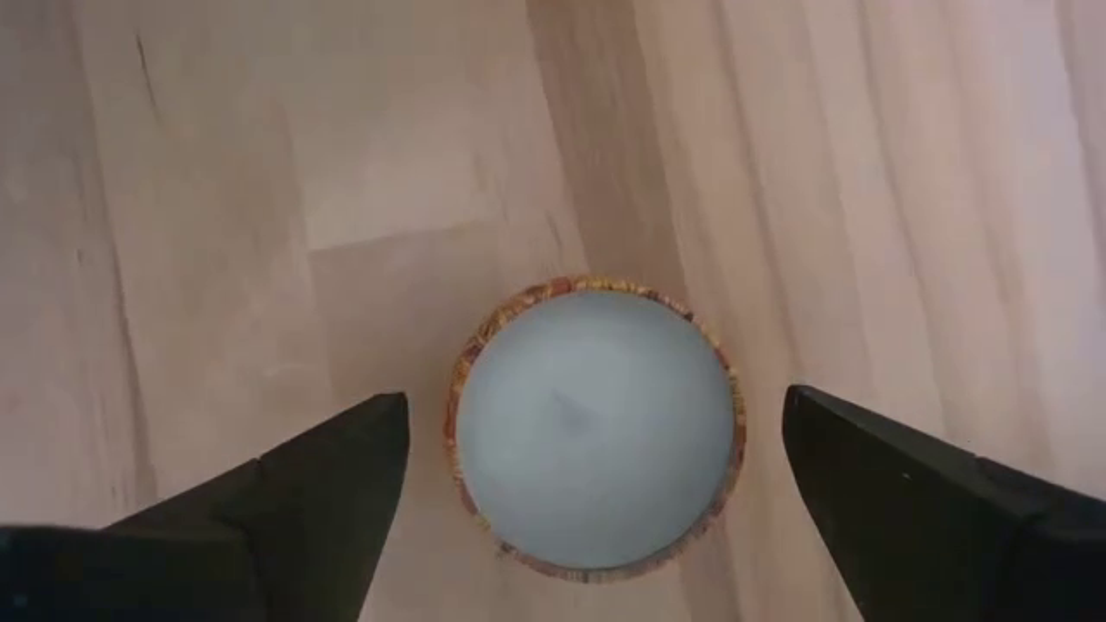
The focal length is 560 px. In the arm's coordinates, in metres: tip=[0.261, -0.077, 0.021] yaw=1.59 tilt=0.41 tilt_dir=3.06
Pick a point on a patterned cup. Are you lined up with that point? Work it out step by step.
Patterned cup: at (591, 429)
Where the gripper would land: (599, 408)
Gap right in the picture ≈ -0.001 m
Gap up in the picture ≈ -0.004 m
Picture right, in the arm's axes = (cos(yaw), sin(yaw)) = (cos(1.59), sin(1.59)) = (-0.019, 1.000)
Picture up, in the arm's axes = (-sin(yaw), cos(yaw)) = (-1.000, -0.019)
Move = gap right × picture right + gap up × picture up = -0.001 × (-0.019, 1.000) + (-0.004) × (-1.000, -0.019) = (0.004, -0.001) m
Goal = tip + move = (0.261, -0.077) + (0.004, -0.001) = (0.265, -0.078) m
Distance to move = √(0.004² + (-0.001)²) = 0.004 m
Lined up (within 0.02 m)? 0.004 < 0.02, so yes
